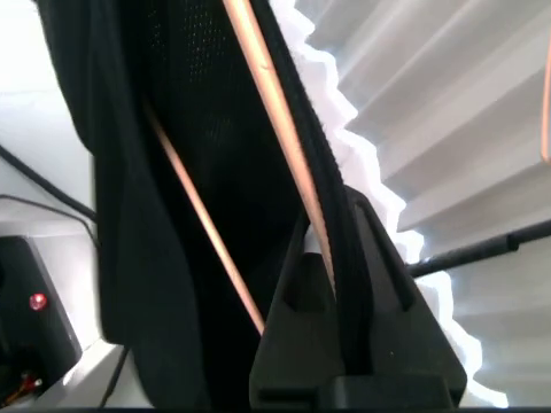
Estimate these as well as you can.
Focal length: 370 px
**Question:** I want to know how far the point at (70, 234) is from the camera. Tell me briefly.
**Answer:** Looking through the camera, the point at (70, 234) is about 0.739 meters away.

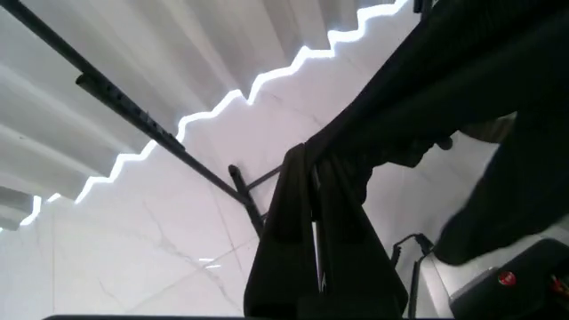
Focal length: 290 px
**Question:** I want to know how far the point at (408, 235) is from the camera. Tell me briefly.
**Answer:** Looking through the camera, the point at (408, 235) is about 0.901 meters away.

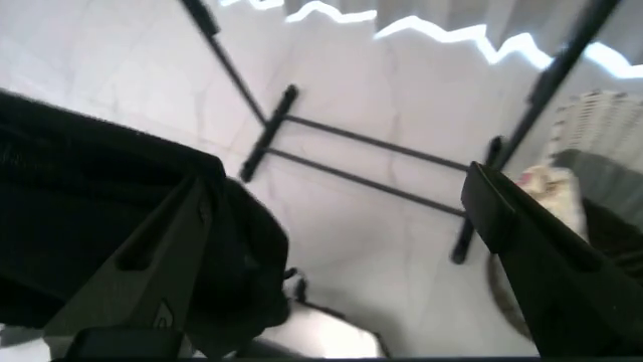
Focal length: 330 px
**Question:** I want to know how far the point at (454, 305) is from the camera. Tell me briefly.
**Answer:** Looking through the camera, the point at (454, 305) is about 0.838 meters away.

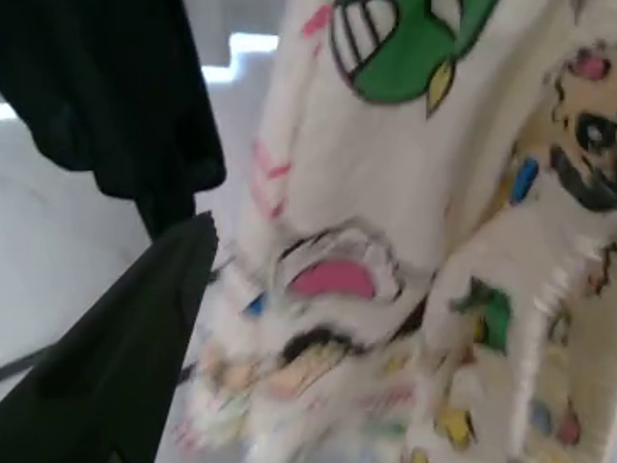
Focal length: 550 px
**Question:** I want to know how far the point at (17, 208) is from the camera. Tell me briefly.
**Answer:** Looking through the camera, the point at (17, 208) is about 1.052 meters away.

